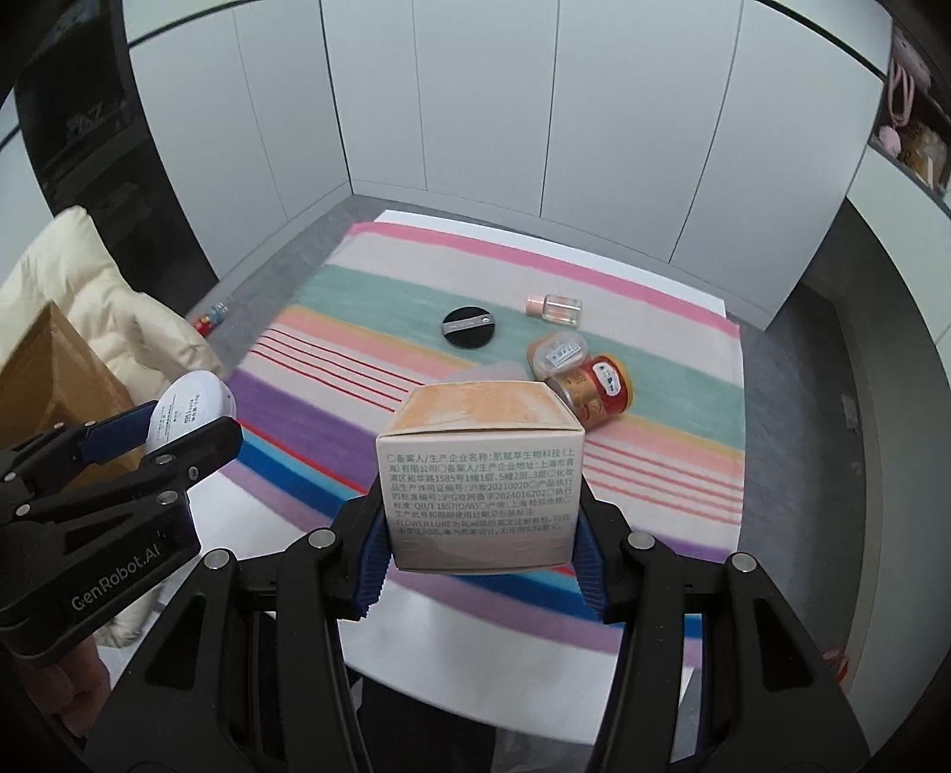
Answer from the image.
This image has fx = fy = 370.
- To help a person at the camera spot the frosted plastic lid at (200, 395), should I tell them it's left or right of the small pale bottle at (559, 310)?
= left
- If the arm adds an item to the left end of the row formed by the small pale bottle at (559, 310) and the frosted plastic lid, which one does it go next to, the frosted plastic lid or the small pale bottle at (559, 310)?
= the frosted plastic lid
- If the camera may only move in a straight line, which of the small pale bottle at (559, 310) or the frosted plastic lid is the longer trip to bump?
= the small pale bottle
